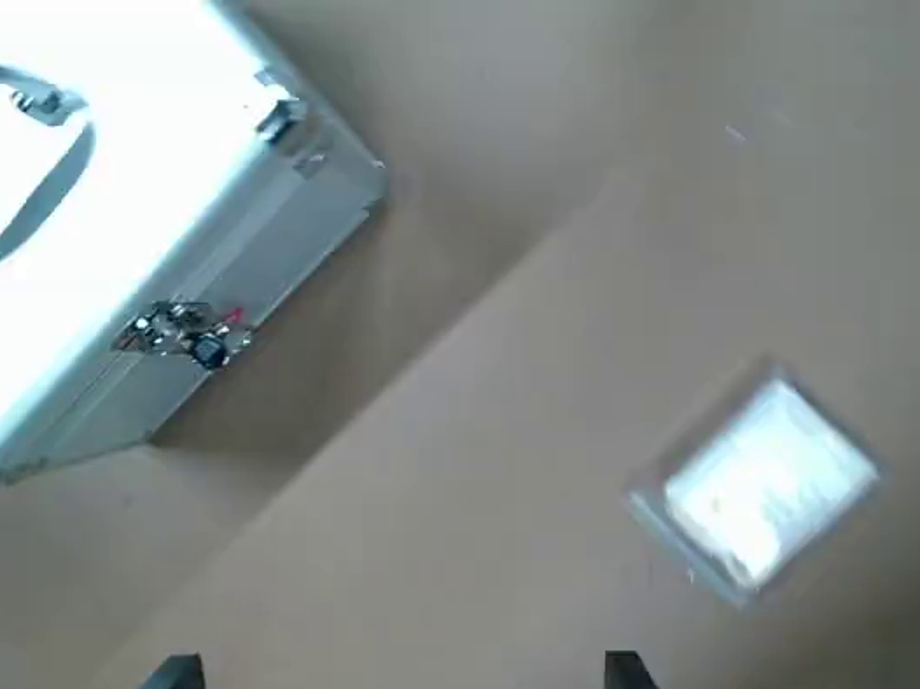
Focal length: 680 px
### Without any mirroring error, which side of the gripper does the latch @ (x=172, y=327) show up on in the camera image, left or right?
left

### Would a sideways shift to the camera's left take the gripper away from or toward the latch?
toward

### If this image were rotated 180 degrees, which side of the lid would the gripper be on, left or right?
left

